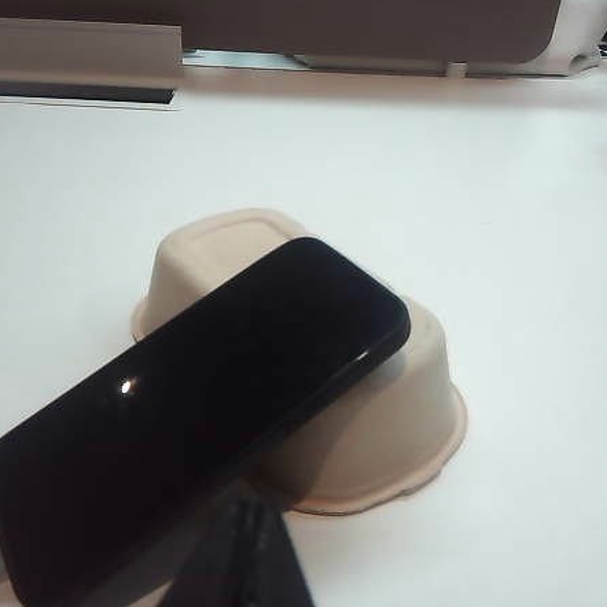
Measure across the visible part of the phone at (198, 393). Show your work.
Real size ≈ 15.9 cm
Endpoints: (1, 550), (357, 267)
Size in the image = √((357 − 1)² + (550 − 267)²) = 455 px
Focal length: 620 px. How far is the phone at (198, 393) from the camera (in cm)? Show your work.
Depth = focal length × real size / size in the image = 620 × 15.9 / 455 = 21.7 cm
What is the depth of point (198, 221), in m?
0.336
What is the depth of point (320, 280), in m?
0.253
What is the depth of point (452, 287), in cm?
38.3
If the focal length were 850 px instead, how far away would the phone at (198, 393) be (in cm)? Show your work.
Depth = focal length × real size / size in the image = 850 × 15.9 / 455 = 29.7 cm
